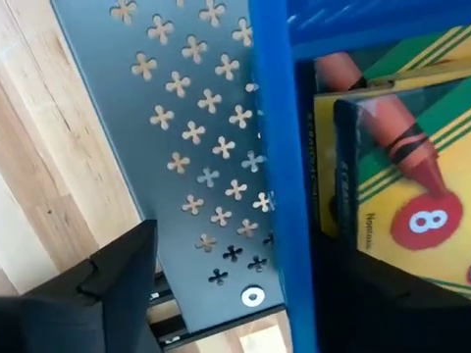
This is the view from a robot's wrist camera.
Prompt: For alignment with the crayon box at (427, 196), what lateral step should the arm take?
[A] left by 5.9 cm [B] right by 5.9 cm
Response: B

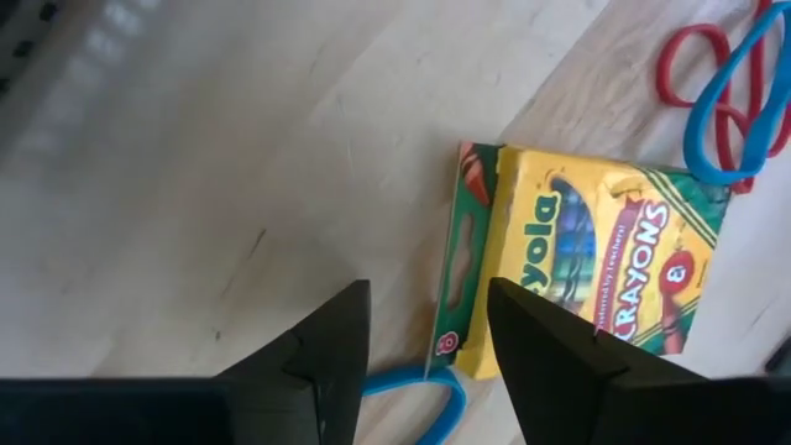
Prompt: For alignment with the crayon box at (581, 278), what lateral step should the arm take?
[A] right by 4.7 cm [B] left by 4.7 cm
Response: A

